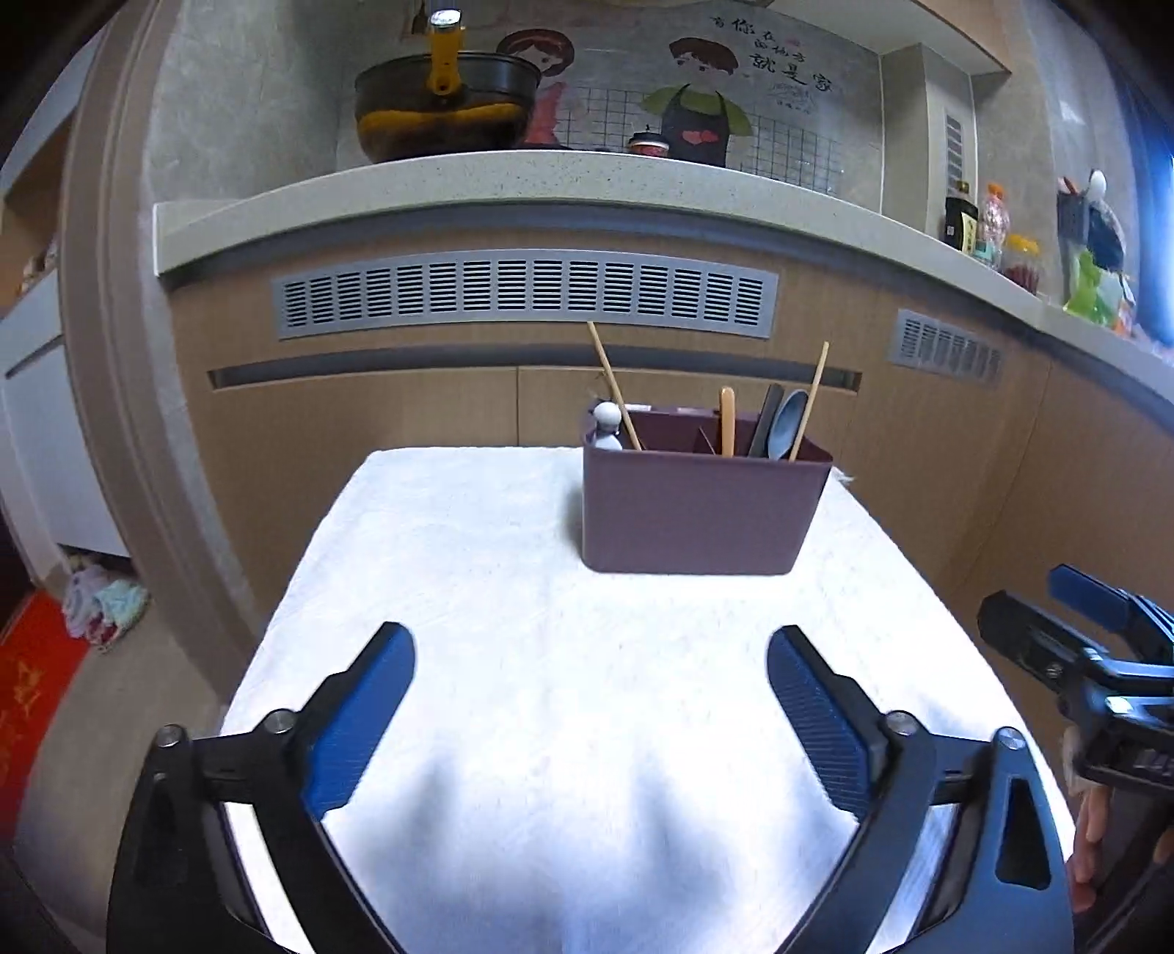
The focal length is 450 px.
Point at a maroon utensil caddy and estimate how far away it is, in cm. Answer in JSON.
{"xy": [662, 508], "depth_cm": 31.4}
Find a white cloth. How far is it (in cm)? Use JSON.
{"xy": [588, 770], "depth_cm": 20.8}
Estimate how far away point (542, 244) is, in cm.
41.8
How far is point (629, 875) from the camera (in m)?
0.156
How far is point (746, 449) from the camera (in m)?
0.369
